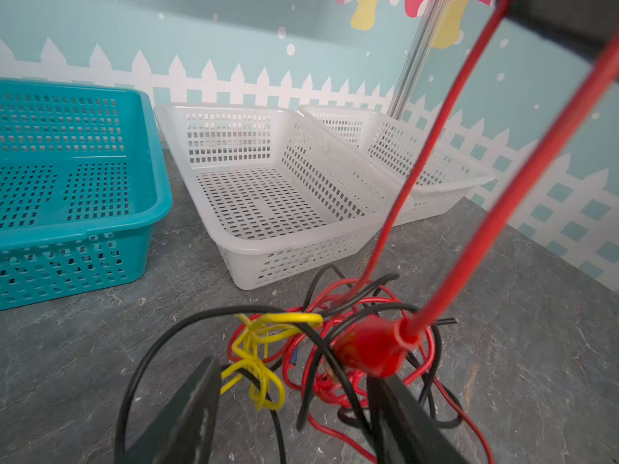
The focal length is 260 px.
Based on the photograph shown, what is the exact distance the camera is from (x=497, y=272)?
461mm

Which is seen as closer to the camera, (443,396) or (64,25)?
(443,396)

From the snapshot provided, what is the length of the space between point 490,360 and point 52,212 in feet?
1.86

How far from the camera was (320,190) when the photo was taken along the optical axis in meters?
0.46

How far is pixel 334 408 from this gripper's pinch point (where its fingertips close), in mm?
177

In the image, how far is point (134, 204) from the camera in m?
0.36

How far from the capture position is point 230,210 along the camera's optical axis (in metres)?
0.40

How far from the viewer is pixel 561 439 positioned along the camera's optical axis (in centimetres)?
27.4

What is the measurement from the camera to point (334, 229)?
0.26 metres

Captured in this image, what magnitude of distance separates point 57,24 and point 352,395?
584mm

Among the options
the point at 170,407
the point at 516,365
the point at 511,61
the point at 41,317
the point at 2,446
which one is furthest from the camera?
the point at 511,61

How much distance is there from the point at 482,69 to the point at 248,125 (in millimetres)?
576

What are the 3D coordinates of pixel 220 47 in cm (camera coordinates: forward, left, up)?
(48.6, 17.6, 33.8)

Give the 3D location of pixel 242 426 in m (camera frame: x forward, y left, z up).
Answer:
(0.210, 0.055, -0.146)

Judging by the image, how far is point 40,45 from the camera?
0.35 m

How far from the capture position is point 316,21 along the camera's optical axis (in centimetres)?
55.7

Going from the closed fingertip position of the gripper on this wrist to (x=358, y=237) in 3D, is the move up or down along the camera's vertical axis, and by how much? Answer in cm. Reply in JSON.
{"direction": "up", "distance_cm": 4.1}

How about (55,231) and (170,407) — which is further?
(55,231)

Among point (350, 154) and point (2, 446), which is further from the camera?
point (350, 154)

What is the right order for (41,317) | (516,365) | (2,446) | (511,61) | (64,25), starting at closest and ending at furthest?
(2,446), (41,317), (516,365), (64,25), (511,61)

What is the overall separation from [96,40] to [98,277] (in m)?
0.39

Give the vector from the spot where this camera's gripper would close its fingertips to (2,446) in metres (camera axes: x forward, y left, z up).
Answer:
(0.071, 0.201, -0.087)

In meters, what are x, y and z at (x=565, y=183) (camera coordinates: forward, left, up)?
(0.567, -0.520, 0.094)

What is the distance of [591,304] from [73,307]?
72.1 cm

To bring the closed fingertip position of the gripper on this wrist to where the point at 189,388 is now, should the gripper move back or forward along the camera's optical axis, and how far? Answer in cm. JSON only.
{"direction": "back", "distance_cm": 1.8}

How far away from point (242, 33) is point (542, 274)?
27.38 inches

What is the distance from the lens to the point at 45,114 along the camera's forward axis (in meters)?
0.36
